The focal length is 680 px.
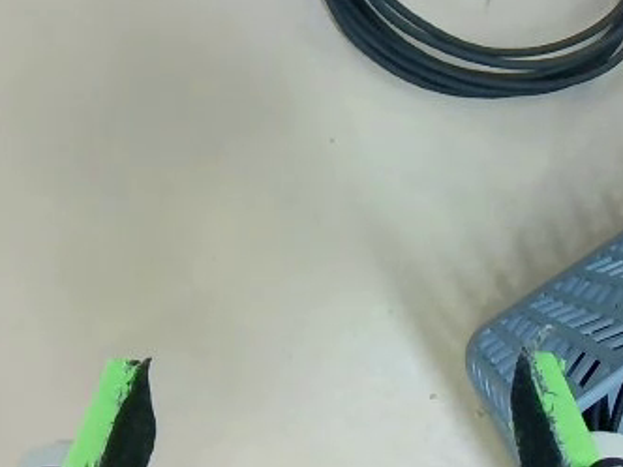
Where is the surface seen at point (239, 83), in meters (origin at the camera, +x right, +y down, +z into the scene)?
(-0.032, -0.066, 0.294)

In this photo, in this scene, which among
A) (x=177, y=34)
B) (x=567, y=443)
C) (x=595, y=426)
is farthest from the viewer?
(x=595, y=426)

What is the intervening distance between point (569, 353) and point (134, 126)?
204 mm

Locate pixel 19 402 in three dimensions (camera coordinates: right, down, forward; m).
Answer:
(-0.142, 0.084, 0.304)

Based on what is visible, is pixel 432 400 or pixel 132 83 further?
pixel 432 400

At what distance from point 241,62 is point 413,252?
0.379 feet

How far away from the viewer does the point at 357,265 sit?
305mm

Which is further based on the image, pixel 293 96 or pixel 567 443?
pixel 293 96

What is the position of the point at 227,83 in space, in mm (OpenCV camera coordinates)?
(-37, -66, 294)

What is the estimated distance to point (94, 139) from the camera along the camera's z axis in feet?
0.96

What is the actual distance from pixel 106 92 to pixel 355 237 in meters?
0.13

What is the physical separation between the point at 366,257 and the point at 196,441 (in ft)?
0.39

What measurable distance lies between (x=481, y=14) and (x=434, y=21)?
0.076 ft

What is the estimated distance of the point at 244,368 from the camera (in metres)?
0.31

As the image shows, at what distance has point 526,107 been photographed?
11.88 inches

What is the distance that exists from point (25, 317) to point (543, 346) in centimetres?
22.9

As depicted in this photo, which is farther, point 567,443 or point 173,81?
point 173,81

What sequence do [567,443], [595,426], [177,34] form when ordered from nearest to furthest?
[567,443] < [177,34] < [595,426]

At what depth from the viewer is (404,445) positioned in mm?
316

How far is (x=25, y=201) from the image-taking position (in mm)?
295

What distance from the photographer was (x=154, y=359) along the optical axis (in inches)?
12.02

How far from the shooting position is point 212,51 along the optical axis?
0.29 meters

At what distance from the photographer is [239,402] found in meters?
0.31
